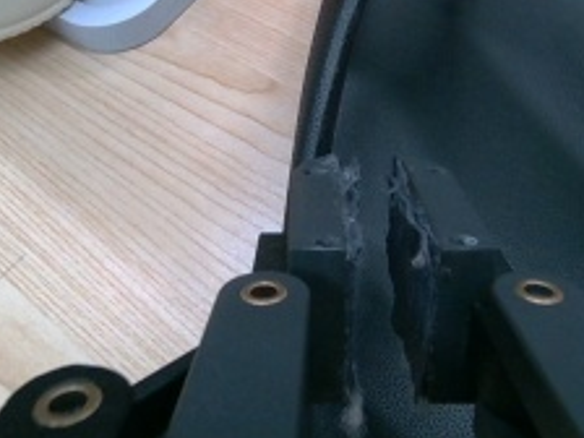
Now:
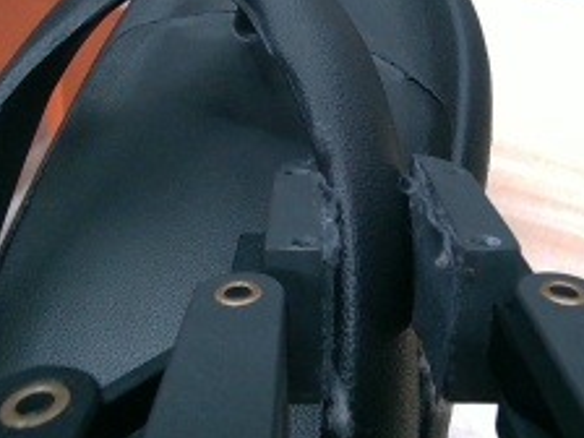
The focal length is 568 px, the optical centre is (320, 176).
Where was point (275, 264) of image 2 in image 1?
on the gripper
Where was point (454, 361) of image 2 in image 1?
on the gripper
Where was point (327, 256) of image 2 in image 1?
on the gripper
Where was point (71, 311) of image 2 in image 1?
out of view
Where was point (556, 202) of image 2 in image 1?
out of view
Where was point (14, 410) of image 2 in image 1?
on the gripper
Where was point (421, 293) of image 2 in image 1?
on the gripper
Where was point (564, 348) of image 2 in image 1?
on the gripper
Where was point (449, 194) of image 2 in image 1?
on the gripper
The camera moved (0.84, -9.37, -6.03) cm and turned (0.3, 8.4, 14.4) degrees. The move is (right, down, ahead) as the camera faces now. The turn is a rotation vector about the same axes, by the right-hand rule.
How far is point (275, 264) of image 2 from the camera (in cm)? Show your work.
Same point in image 1: it moves with the camera, so can't triangulate
Estimated depth ≈ 7.7 cm
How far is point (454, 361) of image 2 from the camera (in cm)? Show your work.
Same point in image 1: it moves with the camera, so can't triangulate
Estimated depth ≈ 7.7 cm
